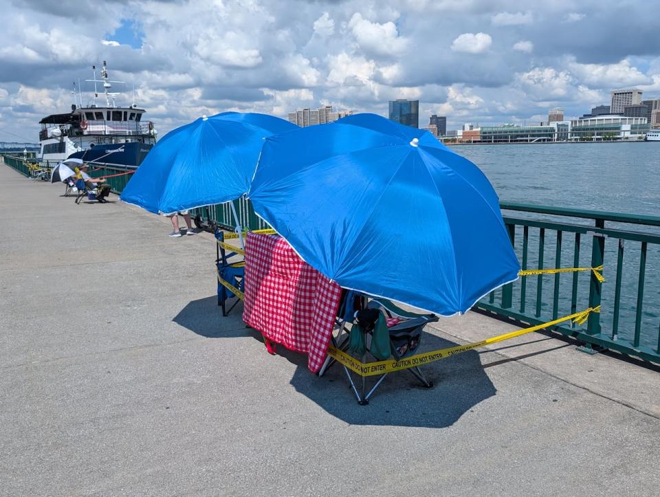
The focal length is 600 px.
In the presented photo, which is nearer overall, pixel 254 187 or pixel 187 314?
pixel 254 187

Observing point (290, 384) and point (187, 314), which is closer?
point (290, 384)

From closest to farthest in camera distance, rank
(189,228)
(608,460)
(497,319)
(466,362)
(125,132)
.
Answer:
1. (608,460)
2. (466,362)
3. (497,319)
4. (189,228)
5. (125,132)

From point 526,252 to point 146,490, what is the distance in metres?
4.18

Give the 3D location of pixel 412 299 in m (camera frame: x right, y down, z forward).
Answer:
(0.45, 0.27, 3.22)

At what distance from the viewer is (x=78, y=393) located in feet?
14.5

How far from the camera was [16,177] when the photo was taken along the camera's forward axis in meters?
36.9

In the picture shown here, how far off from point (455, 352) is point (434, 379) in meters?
0.28

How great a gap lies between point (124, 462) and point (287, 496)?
1024 mm

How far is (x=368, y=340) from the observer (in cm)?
442

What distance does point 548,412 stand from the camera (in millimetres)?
4020

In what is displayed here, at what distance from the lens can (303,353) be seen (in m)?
5.02

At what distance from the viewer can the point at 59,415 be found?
4070mm

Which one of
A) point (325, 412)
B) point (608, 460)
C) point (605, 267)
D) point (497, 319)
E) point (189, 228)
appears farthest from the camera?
point (605, 267)

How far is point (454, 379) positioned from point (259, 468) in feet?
6.06

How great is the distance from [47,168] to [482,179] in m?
31.3

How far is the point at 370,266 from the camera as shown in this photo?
3.30m

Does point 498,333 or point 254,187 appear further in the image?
point 498,333

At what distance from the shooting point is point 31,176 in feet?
109

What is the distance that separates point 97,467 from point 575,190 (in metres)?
38.9

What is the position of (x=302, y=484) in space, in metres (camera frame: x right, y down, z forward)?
(-0.15, 1.28, 3.23)

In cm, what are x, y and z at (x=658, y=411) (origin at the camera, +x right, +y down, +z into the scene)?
(218, 108, 397)

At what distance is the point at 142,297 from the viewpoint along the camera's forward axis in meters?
7.14
